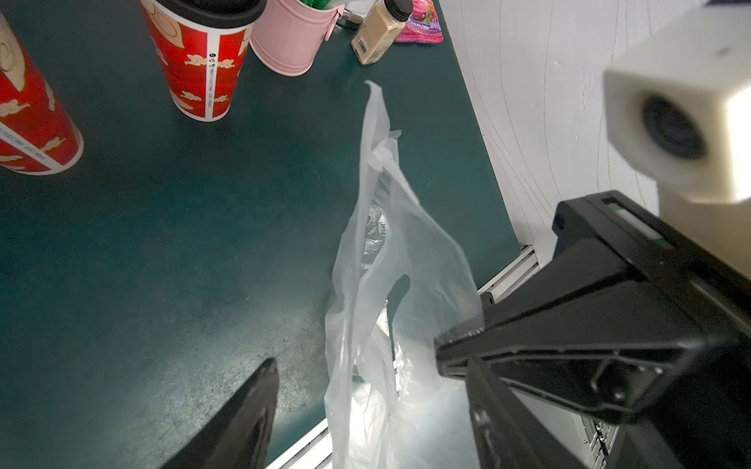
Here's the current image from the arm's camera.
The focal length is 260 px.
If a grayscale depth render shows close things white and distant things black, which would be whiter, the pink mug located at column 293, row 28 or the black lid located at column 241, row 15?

the black lid

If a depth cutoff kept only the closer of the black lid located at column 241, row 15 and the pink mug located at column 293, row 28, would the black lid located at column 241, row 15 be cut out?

no

